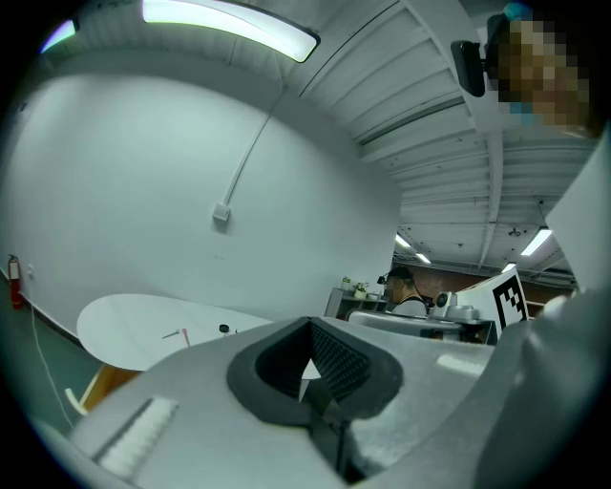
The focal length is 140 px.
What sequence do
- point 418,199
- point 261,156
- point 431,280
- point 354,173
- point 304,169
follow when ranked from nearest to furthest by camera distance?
1. point 261,156
2. point 304,169
3. point 354,173
4. point 418,199
5. point 431,280

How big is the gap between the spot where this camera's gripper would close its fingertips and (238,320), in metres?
0.838

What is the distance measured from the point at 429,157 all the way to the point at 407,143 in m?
0.454

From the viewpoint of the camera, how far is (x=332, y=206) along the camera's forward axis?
1.172 meters

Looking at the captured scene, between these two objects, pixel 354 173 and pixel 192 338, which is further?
pixel 354 173

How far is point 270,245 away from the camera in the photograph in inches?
36.96

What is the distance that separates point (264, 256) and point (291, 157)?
738 mm

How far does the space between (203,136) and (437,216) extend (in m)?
3.223

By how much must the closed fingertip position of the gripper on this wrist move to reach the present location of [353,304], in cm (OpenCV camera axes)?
(41.2, 47.5, 113.6)

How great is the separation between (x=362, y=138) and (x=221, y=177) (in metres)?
1.368

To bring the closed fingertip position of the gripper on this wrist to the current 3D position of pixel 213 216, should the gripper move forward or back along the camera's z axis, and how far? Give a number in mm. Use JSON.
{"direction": "forward", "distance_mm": 607}

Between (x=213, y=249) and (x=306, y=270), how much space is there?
666 mm

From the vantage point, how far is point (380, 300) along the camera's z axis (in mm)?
1470

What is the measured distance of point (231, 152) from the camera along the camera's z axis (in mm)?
744

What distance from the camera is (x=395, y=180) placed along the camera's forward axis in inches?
65.06

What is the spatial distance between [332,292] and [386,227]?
103.9 cm

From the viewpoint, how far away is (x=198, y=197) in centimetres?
68.6

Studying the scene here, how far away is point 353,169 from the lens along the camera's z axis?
4.170ft

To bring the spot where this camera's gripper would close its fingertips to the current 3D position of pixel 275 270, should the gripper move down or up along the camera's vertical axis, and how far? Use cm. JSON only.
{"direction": "down", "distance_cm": 11.1}

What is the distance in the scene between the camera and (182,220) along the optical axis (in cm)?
65.5

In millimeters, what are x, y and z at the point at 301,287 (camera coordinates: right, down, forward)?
(-53, 308, 1083)

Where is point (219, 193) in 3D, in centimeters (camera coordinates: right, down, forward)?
(-52.6, -31.8, 74.5)

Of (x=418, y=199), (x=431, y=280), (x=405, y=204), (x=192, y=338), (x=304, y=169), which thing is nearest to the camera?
(x=192, y=338)

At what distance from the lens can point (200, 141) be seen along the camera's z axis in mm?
640

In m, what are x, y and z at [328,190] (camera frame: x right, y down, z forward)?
(0.171, -0.467, 1.138)

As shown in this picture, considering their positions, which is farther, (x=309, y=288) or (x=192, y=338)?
(x=309, y=288)

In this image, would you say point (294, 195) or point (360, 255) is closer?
point (294, 195)
